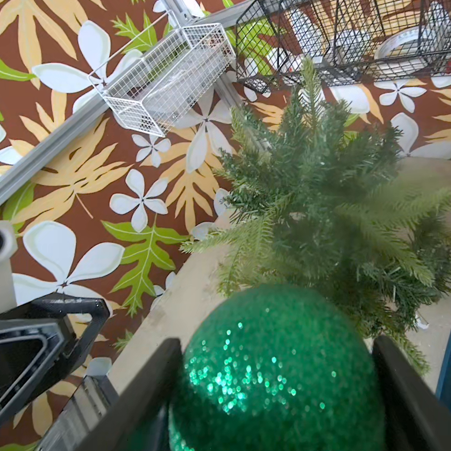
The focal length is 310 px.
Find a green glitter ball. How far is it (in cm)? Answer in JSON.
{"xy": [275, 391], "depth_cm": 6.8}
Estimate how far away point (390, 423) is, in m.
0.070
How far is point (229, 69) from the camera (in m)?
0.855
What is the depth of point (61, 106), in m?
0.630
